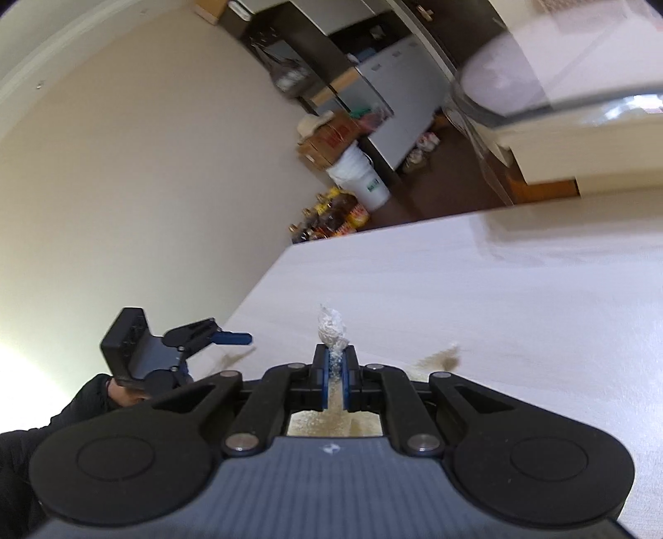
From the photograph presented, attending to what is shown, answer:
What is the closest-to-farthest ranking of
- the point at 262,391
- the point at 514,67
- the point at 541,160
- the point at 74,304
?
the point at 262,391, the point at 541,160, the point at 514,67, the point at 74,304

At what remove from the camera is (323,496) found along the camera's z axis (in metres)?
0.042

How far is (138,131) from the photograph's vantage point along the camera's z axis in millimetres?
1470

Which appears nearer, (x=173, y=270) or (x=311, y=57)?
(x=173, y=270)

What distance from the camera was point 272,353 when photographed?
36.4 cm

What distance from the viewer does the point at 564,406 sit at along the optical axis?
0.114 metres

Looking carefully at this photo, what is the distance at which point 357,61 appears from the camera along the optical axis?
203.8 centimetres

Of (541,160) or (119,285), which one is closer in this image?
(541,160)

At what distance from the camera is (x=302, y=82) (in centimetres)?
195.8

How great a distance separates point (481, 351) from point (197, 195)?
74.46 inches

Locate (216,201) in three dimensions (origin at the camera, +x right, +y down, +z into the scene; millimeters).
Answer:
(-721, -503, 1792)

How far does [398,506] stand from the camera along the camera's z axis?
0.130 ft

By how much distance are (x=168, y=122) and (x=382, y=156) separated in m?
1.493

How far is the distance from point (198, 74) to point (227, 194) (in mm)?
952

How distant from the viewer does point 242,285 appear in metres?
1.899

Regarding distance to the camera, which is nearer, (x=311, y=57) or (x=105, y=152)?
(x=105, y=152)

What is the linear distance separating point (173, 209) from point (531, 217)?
1858mm

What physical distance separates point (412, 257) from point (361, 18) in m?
2.780

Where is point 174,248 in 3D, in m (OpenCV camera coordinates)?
(-0.941, -0.195, 1.662)

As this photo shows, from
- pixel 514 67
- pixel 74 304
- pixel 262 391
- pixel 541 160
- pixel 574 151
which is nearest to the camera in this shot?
pixel 262 391

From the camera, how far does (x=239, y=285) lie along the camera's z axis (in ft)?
6.203

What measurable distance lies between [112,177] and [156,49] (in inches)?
39.76

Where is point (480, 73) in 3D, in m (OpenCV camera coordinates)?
(0.186, -0.261, 0.287)
